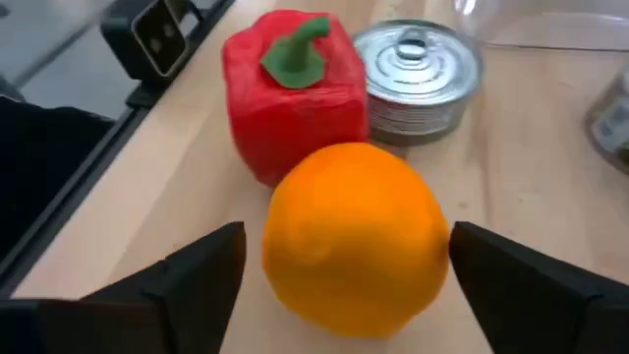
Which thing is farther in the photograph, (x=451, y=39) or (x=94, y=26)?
(x=94, y=26)

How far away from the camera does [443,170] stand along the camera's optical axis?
0.188m

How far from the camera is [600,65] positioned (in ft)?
0.767

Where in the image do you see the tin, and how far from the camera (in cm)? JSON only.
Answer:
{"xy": [418, 73], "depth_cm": 19.1}

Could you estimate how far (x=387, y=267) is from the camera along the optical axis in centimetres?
9.2

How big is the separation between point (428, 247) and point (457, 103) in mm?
115

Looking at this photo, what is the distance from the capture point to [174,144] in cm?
21.1

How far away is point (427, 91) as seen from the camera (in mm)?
181

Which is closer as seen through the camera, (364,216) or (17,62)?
(364,216)

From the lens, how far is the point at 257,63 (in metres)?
0.138

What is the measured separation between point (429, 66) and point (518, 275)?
0.154 meters

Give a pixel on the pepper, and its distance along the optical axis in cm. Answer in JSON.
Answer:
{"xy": [293, 93], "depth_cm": 13.0}

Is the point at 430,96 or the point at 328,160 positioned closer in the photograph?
the point at 328,160

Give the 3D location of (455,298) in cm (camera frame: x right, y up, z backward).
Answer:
(6.5, -5.6, -14.8)

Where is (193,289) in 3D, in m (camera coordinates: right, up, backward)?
(-0.027, -0.024, -0.070)

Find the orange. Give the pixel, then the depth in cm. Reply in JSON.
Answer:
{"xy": [356, 236], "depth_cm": 9.1}

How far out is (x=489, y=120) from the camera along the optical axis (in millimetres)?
209

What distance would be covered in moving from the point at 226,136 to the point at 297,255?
0.138 m

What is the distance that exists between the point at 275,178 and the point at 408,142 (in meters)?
0.089

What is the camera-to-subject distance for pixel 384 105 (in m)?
0.181
